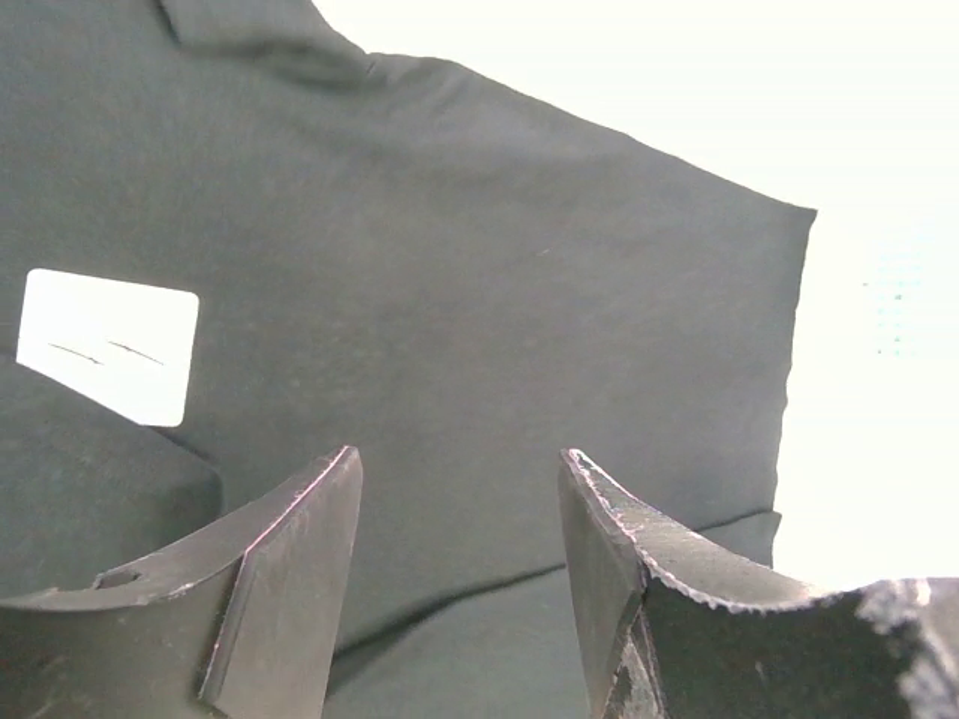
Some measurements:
Input: My fingers vs the small white neck label at pixel column 114, row 340: how far apart, left to right? Round it. Tell me briefly.
Output: Should be 12 cm to the left.
Input: How far in front of the end effector tip, along its axis, is the small white neck label at pixel column 114, row 340? Round it. Tell me briefly.
Output: Roughly 6 cm ahead of the tips.
